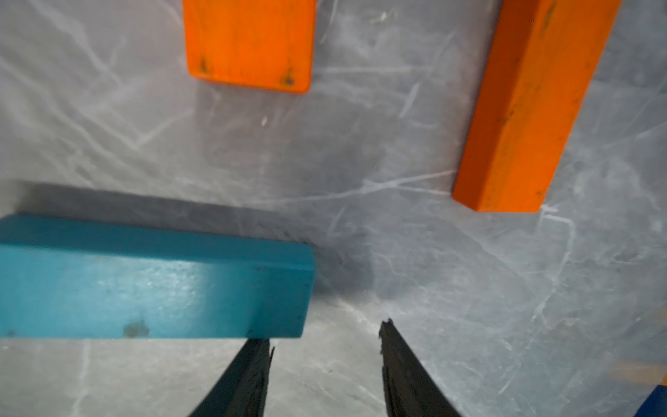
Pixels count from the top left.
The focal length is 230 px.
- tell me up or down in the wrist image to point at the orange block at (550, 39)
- up
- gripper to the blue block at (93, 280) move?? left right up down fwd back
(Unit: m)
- left by 0.065 m, then up by 0.041 m, then back by 0.014 m
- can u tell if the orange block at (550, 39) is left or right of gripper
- right
